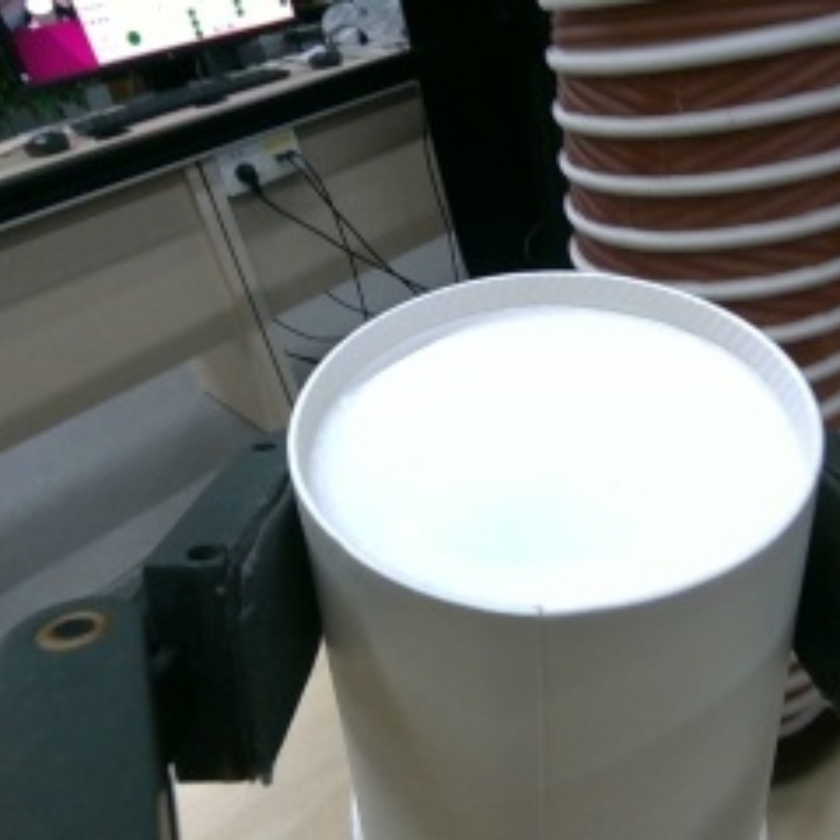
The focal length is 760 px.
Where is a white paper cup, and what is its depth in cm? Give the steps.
Position in the image: (565, 701)
Endpoints: (313, 556), (803, 556)
Apparent span = 803 - 313 = 490 px
Real span: about 4.8 cm
Distance = focal length * real span / apparent span = 760 * 4.8 / 490 = 7.4 cm
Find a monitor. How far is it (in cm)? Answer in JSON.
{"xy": [71, 40], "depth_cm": 149.7}
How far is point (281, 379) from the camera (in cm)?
165.1
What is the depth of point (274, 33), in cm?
174.6
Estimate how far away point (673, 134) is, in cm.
17.4
